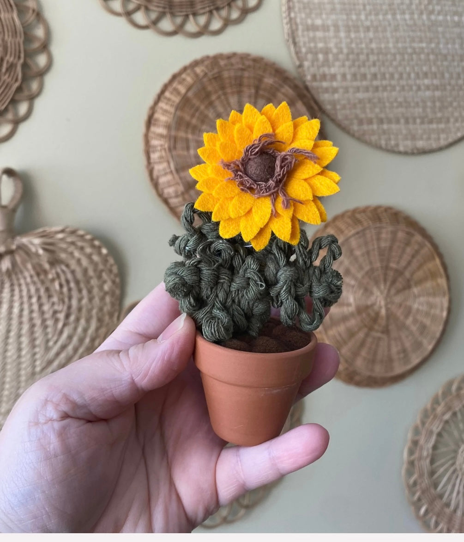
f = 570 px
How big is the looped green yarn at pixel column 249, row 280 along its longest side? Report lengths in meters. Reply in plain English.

The longest visible dimension of the looped green yarn at pixel column 249, row 280 is 0.070 meters.

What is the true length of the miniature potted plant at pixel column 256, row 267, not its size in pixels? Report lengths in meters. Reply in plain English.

At full length, the miniature potted plant at pixel column 256, row 267 measures close to 0.134 meters.

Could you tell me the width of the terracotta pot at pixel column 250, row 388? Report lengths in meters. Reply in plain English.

A grasp on the terracotta pot at pixel column 250, row 388 requires a jaw opening of about 0.042 meters.

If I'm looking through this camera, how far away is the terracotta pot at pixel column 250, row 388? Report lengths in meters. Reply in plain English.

From the lens, the terracotta pot at pixel column 250, row 388 is about 0.219 meters away.

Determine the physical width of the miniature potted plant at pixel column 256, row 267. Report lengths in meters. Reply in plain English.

The miniature potted plant at pixel column 256, row 267 measures 0.067 meters across.

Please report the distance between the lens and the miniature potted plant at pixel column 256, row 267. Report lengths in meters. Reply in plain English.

By my estimate, the miniature potted plant at pixel column 256, row 267 is 0.225 meters from the camera.

